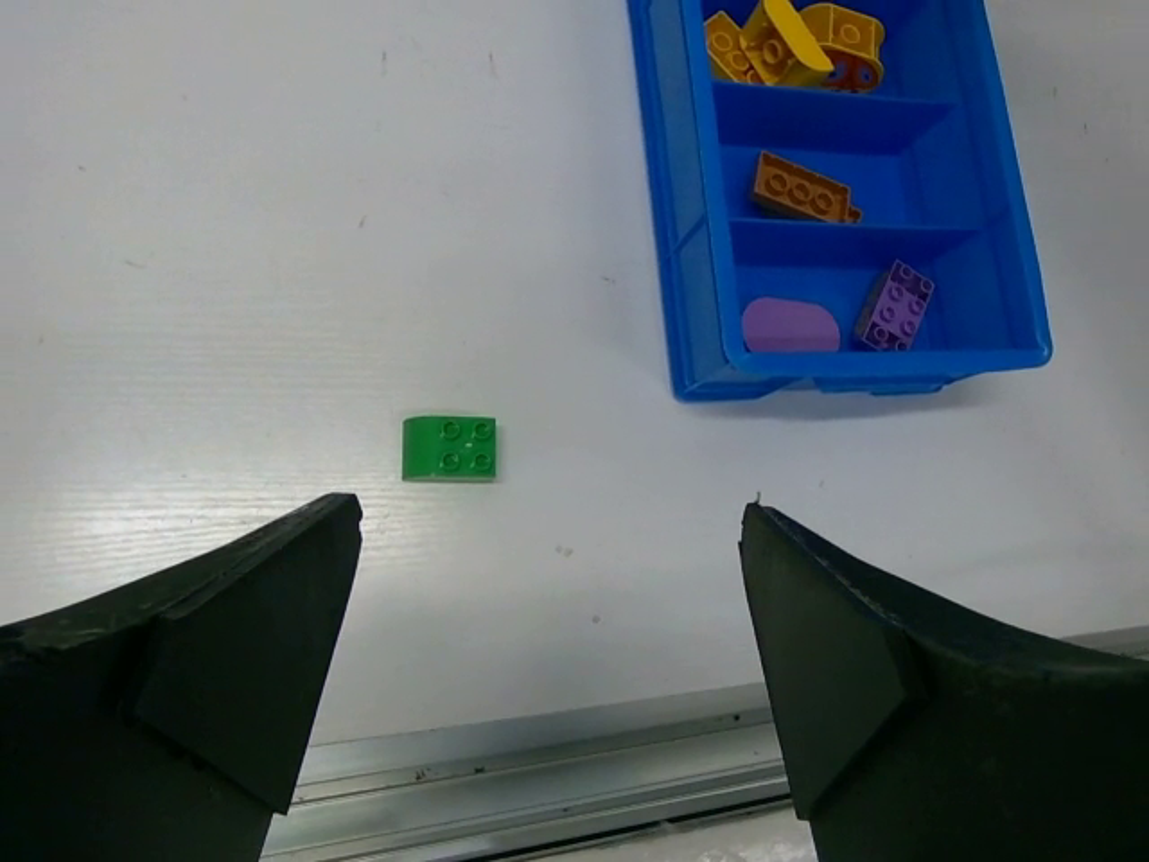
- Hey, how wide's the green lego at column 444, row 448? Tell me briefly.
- 3.2 centimetres
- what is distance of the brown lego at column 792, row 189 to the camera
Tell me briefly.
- Somewhere near 42.7 centimetres.
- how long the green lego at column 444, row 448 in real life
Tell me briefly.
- About 4.8 centimetres, I think.
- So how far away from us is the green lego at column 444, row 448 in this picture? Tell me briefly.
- Roughly 36.0 centimetres.
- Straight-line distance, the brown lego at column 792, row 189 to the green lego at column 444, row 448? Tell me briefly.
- Around 26.2 centimetres, point to point.
